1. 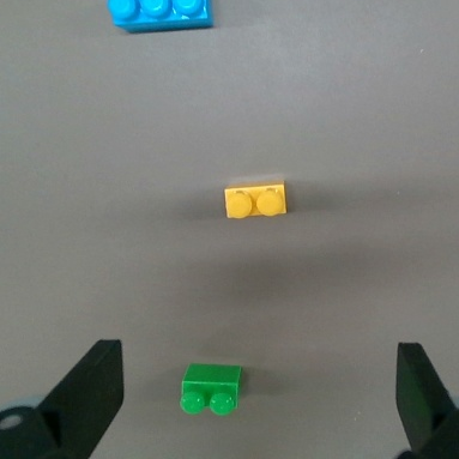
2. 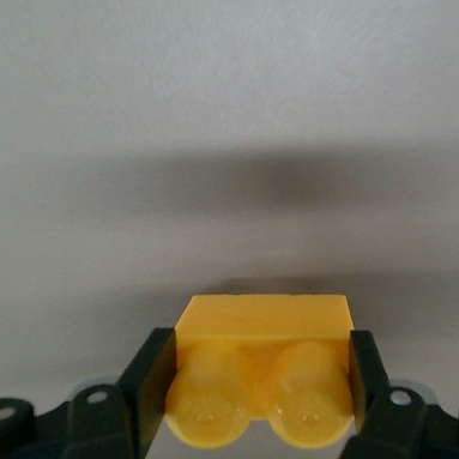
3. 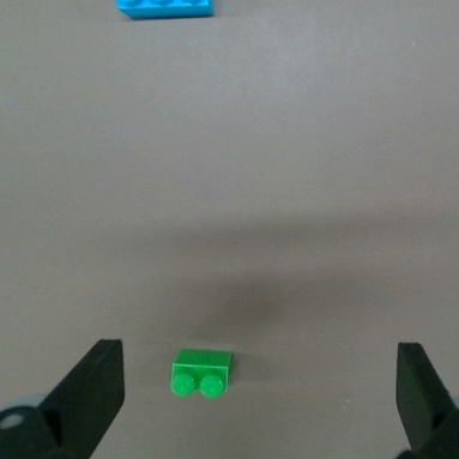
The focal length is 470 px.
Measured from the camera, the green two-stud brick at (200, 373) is 0.516 metres away.
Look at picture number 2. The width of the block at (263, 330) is 0.051 metres.
